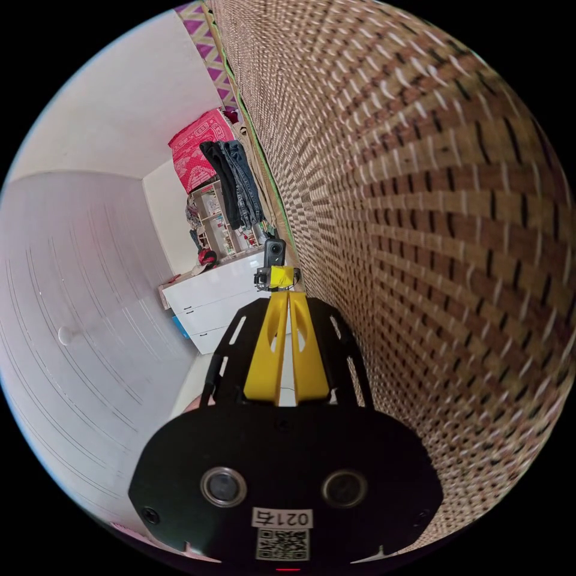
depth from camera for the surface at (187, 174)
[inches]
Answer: 73.0 inches
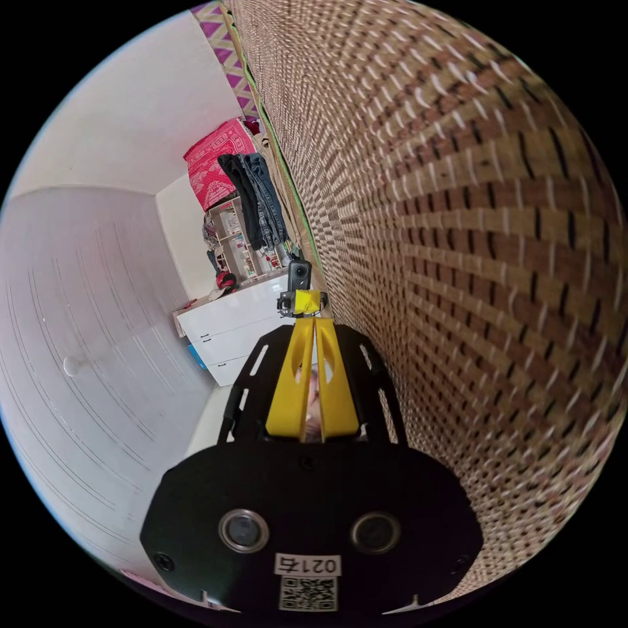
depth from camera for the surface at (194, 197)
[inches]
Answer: 89.4 inches
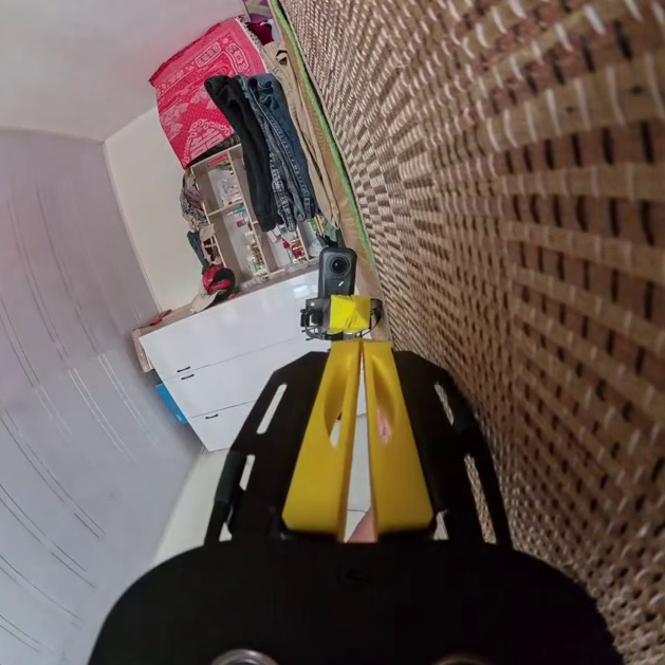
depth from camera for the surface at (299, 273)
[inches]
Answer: 95.6 inches
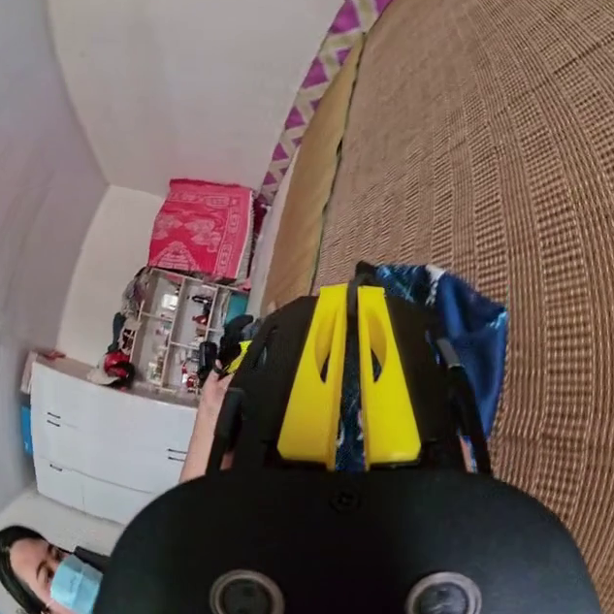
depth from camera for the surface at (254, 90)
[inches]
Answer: 60.6 inches
